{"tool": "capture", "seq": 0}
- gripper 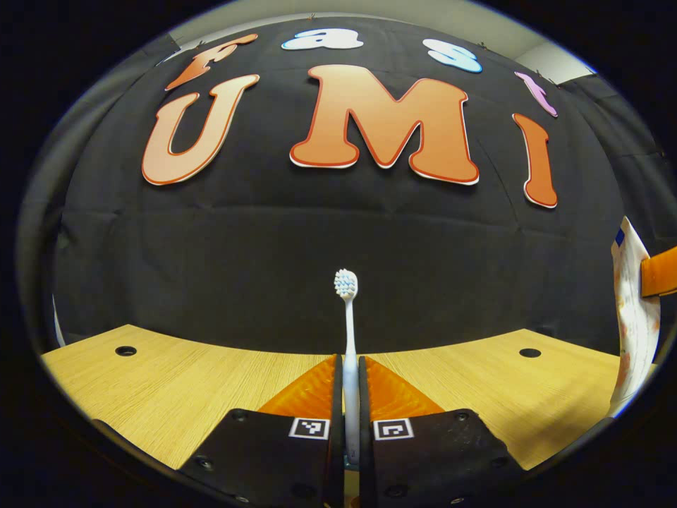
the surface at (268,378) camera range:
33.5 cm.
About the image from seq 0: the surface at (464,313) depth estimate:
43.8 cm.
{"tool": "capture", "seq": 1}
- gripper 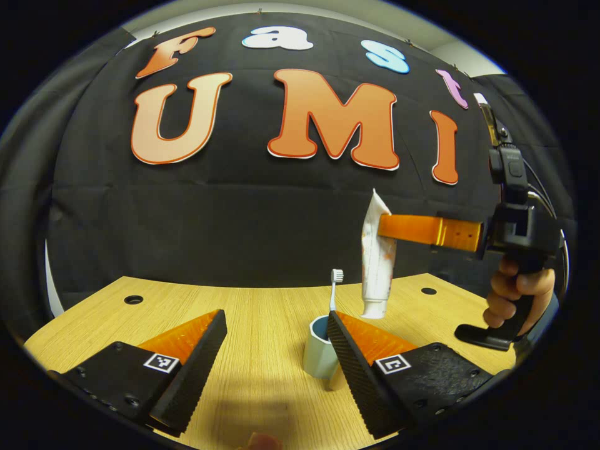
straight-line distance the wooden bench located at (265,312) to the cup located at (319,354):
25.4 cm.
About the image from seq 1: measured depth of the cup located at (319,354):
23.0 cm.
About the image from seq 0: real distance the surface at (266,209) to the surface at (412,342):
43.7 cm.
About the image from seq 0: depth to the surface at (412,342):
44.8 cm.
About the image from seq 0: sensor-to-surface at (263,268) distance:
40.6 cm.
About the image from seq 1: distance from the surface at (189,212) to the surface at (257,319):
36.1 cm.
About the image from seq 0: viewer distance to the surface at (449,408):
23.6 cm.
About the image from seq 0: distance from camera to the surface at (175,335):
43.0 cm.
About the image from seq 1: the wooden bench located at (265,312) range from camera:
45.2 cm.
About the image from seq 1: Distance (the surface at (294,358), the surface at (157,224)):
52.9 cm.
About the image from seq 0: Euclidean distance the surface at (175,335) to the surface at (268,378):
30.9 cm.
